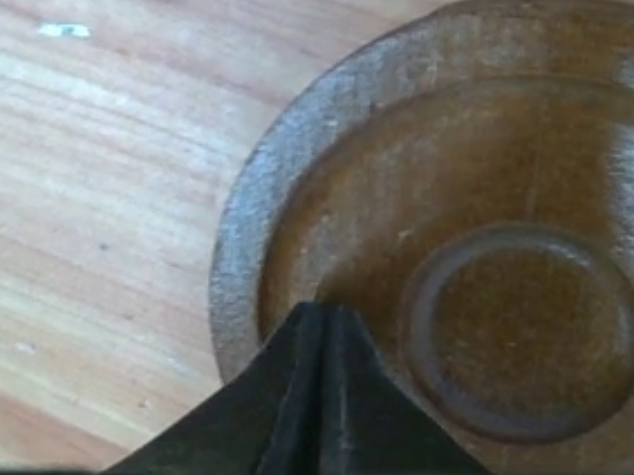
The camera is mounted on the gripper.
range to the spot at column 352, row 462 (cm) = 8.2
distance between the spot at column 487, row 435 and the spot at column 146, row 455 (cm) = 8.1
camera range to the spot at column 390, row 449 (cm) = 8.5
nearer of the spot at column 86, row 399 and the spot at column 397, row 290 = spot at column 397, row 290
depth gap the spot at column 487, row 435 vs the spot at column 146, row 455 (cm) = 6.6
